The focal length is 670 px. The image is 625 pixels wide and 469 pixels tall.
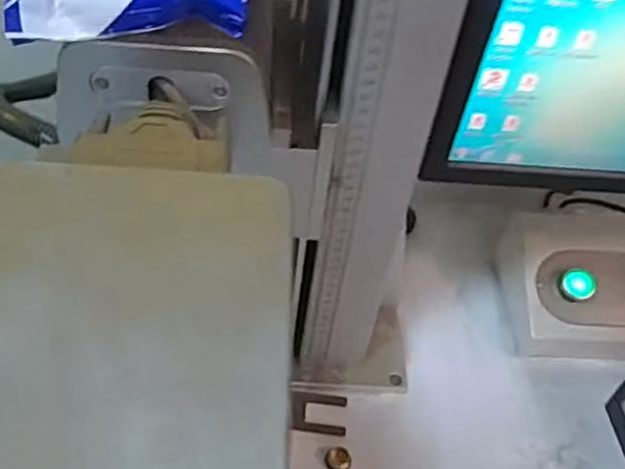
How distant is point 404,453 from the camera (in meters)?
0.547

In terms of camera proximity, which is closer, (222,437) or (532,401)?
(222,437)

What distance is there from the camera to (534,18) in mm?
391

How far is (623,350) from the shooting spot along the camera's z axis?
2.038 ft

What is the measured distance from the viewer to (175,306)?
0.179 metres

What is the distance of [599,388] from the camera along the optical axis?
60.9 centimetres

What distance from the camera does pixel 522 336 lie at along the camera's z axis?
0.640 metres

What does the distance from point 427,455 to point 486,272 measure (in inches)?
8.54

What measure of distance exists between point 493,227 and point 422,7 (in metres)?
0.423

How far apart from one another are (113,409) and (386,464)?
1.376ft

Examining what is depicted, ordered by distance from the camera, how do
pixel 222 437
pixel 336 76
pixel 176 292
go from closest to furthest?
pixel 222 437 → pixel 176 292 → pixel 336 76

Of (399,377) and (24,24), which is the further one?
(399,377)

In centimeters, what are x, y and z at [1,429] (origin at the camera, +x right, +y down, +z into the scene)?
(-7.0, 4.4, 14.7)

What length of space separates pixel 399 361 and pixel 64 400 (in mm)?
470

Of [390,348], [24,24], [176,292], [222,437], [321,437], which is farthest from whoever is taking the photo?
[390,348]

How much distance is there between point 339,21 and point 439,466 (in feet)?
1.194

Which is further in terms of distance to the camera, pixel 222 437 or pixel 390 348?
pixel 390 348

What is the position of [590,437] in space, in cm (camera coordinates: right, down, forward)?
(23.1, 17.0, 57.8)

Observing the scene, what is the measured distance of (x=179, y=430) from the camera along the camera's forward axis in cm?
15.2

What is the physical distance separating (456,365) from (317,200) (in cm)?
26.7

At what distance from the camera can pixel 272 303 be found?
0.584ft

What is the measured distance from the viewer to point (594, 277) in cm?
62.4

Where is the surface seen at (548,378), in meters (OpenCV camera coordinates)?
(0.210, 0.129, 0.615)
